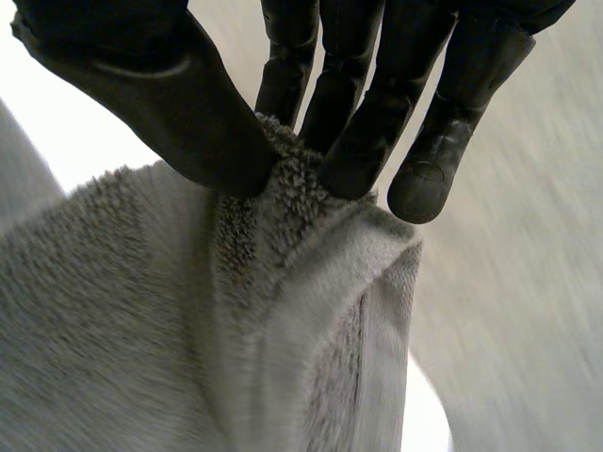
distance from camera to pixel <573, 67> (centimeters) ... 46.4
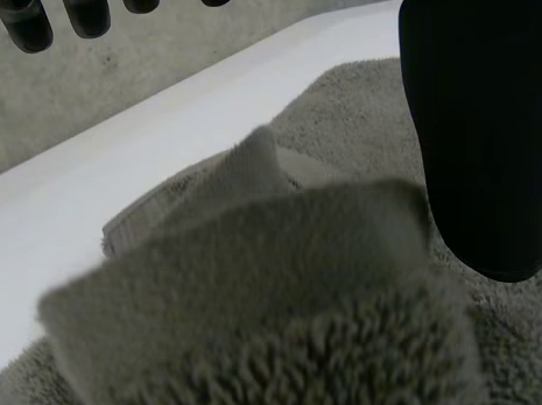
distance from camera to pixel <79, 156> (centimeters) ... 55.9
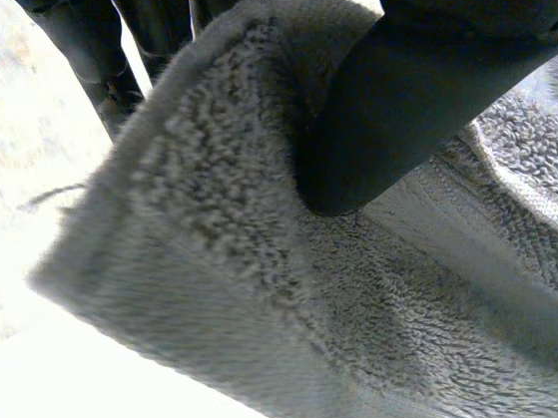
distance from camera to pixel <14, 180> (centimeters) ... 60.1
